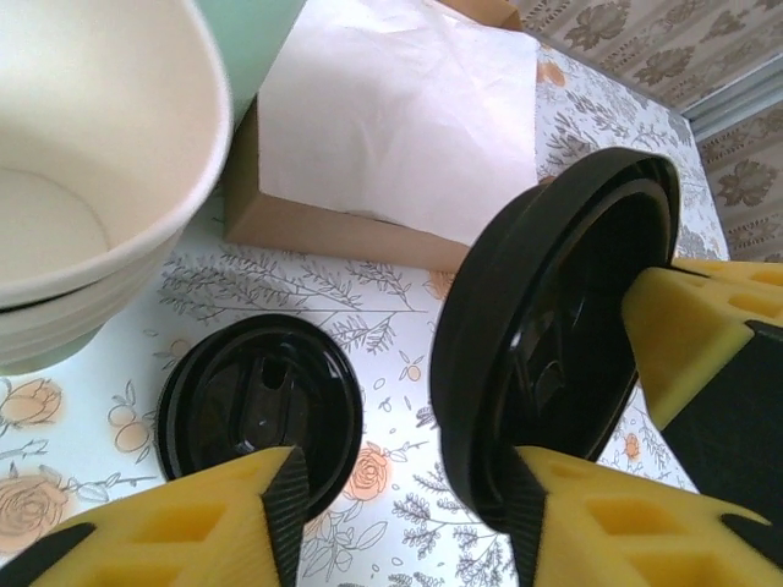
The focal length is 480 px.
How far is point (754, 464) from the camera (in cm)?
9.9
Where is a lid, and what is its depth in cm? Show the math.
Position in the image: (264, 384)
Endpoints: (168, 380), (361, 434)
Apparent size = √((361 - 168)² + (434 - 380)²) = 200 px
Real size ≈ 9.0 cm
Distance = focal length · real size / apparent size = 480 · 9.0 / 200 = 21.6 cm
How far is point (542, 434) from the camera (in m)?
0.129
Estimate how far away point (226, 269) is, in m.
0.244
